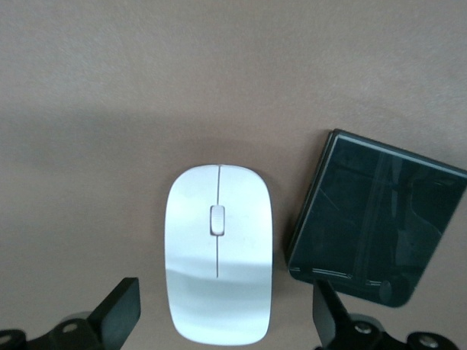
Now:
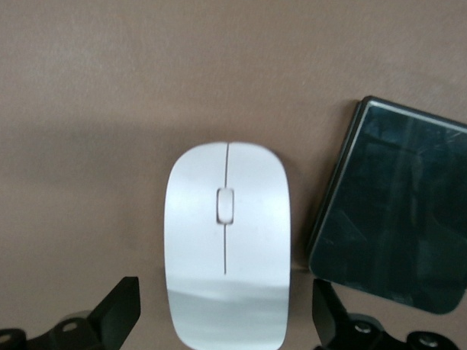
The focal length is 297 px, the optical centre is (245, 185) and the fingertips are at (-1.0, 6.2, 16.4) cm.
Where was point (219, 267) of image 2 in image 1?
[212, 271]
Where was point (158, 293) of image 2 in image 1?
[158, 292]
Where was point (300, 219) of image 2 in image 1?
[281, 227]
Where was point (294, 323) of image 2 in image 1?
[275, 315]
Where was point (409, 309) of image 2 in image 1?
[371, 303]
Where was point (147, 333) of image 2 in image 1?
[147, 326]
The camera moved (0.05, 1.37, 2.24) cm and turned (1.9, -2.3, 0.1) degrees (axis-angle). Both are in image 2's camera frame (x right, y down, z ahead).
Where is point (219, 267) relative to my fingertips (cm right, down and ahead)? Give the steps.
Same point in image 1: (212, 271)
Lens distortion: small, but the parallax is too slight for a reliable depth
Estimated depth ≈ 12.6 cm
Right of the camera = (x − centre x) × depth / focal length = (219 − 245) × 12.6 / 297 = -1.1 cm
Down from the camera = (y − centre y) × depth / focal length = (267 − 185) × 12.6 / 297 = 3.5 cm
Offset = (right, down, depth) − fingertips = (-1.1, 3.5, 12.6) − (-1.0, 6.2, 16.4) = (-0.1, -2.7, -3.8) cm
Is that point where the fingertips would close? no
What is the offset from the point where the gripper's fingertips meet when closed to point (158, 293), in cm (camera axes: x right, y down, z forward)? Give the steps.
Same point in image 1: (158, 292)
Lens distortion: small
Without the rotation = (158, 292) rotated by (-1.9, 2.3, -0.1) degrees = (170, 302)
Disparity in x = 170 − 158 = 12 px
Pixels from centre = 170 − 245 = -75 px
Depth = (focal length × move right − pixels from centre × move ahead) / disparity = (297 × 0.05 − (-75) × 2.24) / 12 = (14.85 − (-168)) / 12 = 182.85 / 12 = 15.2 cm
Right of the camera = (x − centre x) × depth / focal length = (158 − 245) × 15.2 / 297 = -4.5 cm
Down from the camera = (y − centre y) × depth / focal length = (293 − 185) × 15.2 / 297 = 5.5 cm
Offset = (right, down, depth) − fingertips = (-4.5, 5.5, 15.2) − (-1.0, 6.2, 16.4) = (-3.5, -0.7, -1.2) cm
Is that point where the fingertips would close? maybe
